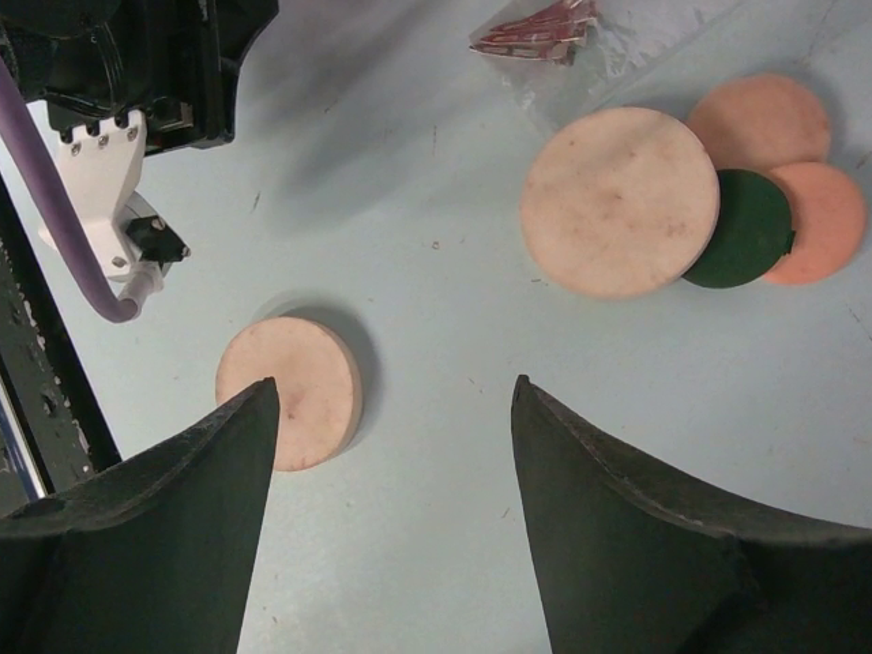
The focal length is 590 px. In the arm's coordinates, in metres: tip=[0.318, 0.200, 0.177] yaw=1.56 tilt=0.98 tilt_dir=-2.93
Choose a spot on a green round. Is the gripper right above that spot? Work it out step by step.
Green round: at (748, 245)
Going straight down, the gripper lands at: (493, 375)
Gap right in the picture ~ 0.113 m
Gap up in the picture ~ 0.057 m
Picture right, in the arm's axes = (cos(yaw), sin(yaw)) = (cos(1.56), sin(1.56)) = (0.011, 1.000)
Picture up, in the arm's axes = (-sin(yaw), cos(yaw)) = (-1.000, 0.011)
Move = gap right * picture right + gap up * picture up = 0.113 * (0.011, 1.000) + 0.057 * (-1.000, 0.011) = (-0.056, 0.114) m
Goal = tip + move = (0.318, 0.200) + (-0.056, 0.114) = (0.262, 0.314) m
Length of the move = sqrt((-0.056)**2 + 0.114**2) = 0.127 m
Lined up (within 0.02 m)? 0.127 >= 0.02, so no
